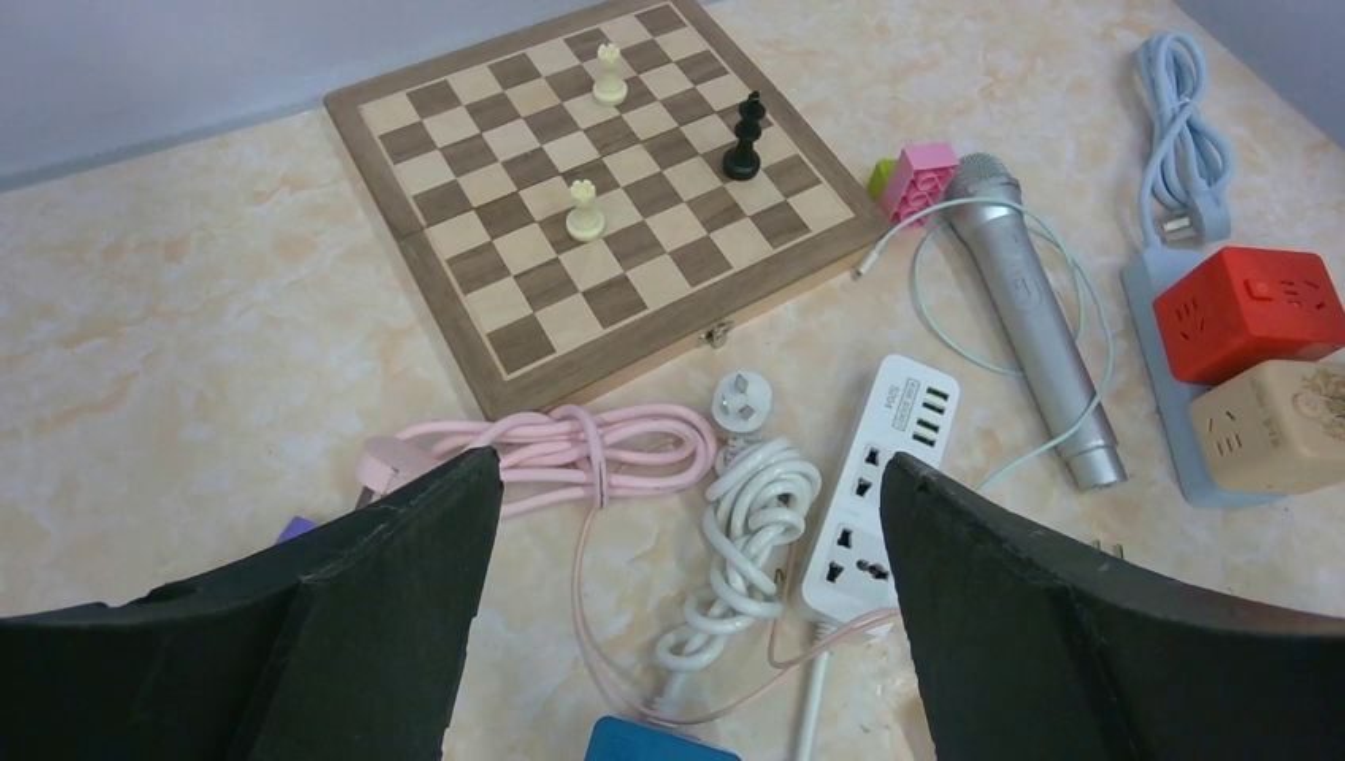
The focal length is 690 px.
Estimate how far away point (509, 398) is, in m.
0.384
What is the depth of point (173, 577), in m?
0.355
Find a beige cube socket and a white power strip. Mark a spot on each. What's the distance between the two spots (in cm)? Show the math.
Beige cube socket: pixel (1268, 420), depth ≈ 34.6 cm
White power strip: pixel (847, 587), depth ≈ 34.5 cm
Gap across the image ≈ 23.2 cm
Depth gap = 34.6 − 34.5 = 0.1 cm
Straight-line distance = √(gap across the image² + depth gap²) = √(23.2² + 0.1²) = 23.2 cm
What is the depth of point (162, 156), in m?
0.474
